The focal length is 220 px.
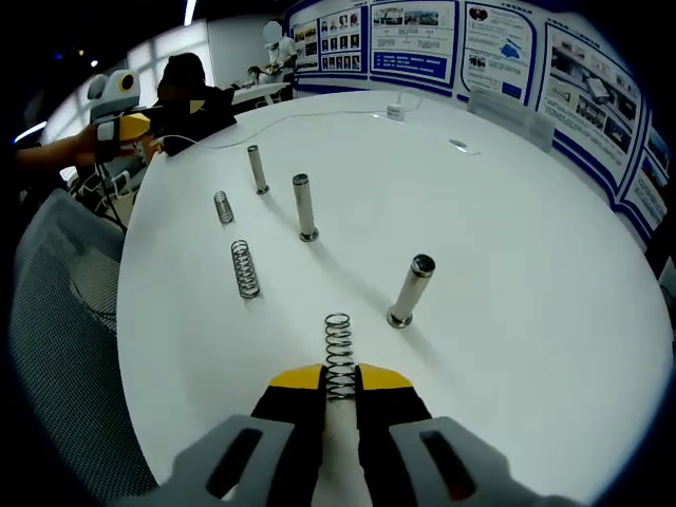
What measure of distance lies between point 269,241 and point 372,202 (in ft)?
0.356

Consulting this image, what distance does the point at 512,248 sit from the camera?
179mm

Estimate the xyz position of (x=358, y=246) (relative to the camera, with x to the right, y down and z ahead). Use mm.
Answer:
(14, -13, 182)

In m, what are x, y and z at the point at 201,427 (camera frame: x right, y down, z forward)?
(-0.088, 0.104, 0.089)

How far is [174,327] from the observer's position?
132 mm

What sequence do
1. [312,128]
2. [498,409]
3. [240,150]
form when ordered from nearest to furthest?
[498,409] → [240,150] → [312,128]

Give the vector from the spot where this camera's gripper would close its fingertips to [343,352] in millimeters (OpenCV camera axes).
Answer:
(-3, -7, 2)

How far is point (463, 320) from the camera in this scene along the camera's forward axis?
0.137 metres

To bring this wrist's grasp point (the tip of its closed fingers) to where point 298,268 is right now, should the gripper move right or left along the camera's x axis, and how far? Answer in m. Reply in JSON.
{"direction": "left", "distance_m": 0.037}

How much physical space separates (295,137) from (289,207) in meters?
0.229

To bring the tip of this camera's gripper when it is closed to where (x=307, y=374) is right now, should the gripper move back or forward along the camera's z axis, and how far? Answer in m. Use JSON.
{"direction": "back", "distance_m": 0.027}

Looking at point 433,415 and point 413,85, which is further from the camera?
point 413,85

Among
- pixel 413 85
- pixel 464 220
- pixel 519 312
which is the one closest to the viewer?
pixel 519 312

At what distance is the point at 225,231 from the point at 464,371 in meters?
0.233

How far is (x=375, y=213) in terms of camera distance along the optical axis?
20.9 cm

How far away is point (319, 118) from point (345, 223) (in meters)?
0.400

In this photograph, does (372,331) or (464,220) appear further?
(464,220)

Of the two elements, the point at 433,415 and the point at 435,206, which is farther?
the point at 435,206

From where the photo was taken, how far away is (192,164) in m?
0.337

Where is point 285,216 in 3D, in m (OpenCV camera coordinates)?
(-0.055, -0.045, 0.210)

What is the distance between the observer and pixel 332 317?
0.143m

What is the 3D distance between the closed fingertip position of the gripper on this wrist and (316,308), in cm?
4.3

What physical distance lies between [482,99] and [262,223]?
3.491 feet

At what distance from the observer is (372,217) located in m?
0.206

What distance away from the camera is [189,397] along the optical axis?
10.1cm

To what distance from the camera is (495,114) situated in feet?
2.079

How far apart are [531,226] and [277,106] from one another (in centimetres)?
81.6
